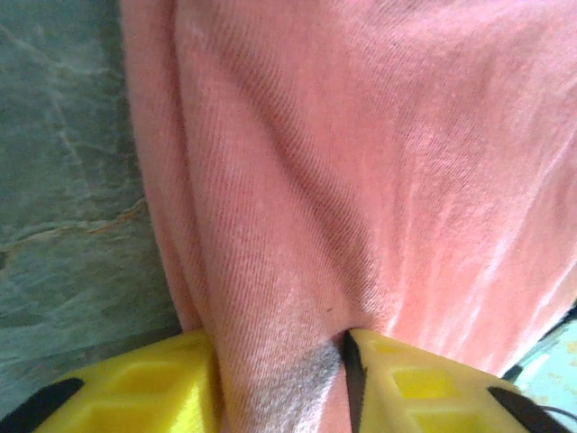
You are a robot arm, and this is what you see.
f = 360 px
Between the red cloth seen at (360, 162) and the point at (490, 252), the one more in the foreground is the red cloth seen at (360, 162).
When the point at (455, 176) and the point at (260, 404) are compared by distance to the camera, the closer is the point at (260, 404).
The photo places the point at (517, 25) at a depth of 0.105 metres.
Out of the point at (550, 152) and the point at (334, 414), the one further from the camera is the point at (550, 152).
Looking through the camera, the point at (383, 94) is about 0.085 metres away.
distance from the point at (490, 252) to the red cloth seen at (360, 162) is roughly 0.100 metres
